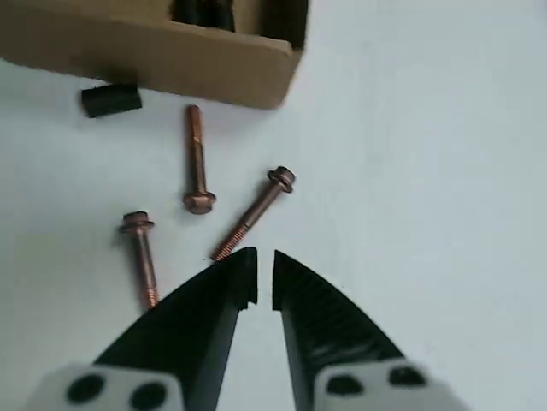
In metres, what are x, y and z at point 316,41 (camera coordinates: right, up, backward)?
(0.027, 0.122, -0.289)

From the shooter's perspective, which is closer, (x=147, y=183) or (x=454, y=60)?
(x=147, y=183)

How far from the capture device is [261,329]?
0.748 ft

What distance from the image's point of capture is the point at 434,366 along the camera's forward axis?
0.235 metres

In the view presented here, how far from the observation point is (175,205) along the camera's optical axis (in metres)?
0.242

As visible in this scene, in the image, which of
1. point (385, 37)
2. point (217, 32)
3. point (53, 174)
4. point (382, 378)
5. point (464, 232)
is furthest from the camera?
point (385, 37)

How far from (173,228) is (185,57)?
3.97 inches

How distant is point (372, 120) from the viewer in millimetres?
278

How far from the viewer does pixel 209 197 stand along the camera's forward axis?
23.1cm

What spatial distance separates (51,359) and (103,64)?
0.173m

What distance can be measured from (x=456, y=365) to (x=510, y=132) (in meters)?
0.174

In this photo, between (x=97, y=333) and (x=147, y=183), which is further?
(x=147, y=183)

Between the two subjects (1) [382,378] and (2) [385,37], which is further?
(2) [385,37]

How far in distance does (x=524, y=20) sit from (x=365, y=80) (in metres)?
0.160

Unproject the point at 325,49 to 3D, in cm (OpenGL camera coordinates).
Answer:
(3.3, 11.6, -28.8)

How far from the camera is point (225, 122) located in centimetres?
26.2

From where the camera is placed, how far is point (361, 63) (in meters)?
0.289

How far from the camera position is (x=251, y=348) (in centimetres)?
22.4

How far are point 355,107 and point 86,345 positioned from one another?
8.99 inches

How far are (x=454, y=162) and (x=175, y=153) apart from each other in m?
0.195

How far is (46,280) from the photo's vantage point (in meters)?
0.220

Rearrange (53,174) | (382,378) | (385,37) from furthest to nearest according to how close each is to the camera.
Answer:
(385,37)
(53,174)
(382,378)

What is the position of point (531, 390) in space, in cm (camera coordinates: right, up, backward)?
(15.5, -11.4, -23.8)
